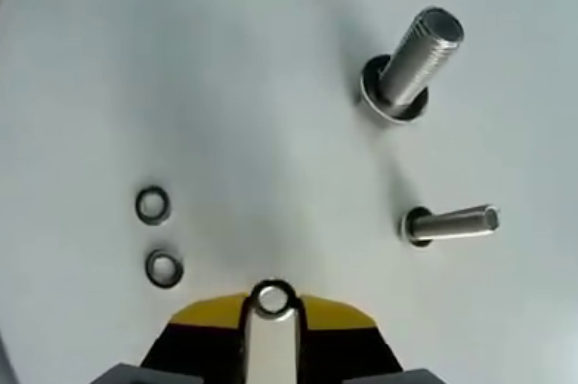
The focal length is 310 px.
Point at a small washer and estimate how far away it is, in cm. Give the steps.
Location: (151, 206)
Edge pixels: (153, 186), (153, 225)
Size in the image = 225 - 186 = 39 px
Real size: about 1.8 cm
Distance from the camera = focal length * real size / size in the image = 310 * 1.8 / 39 = 14.3 cm
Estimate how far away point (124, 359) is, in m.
0.123
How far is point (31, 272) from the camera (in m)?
0.135
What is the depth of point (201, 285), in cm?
13.2
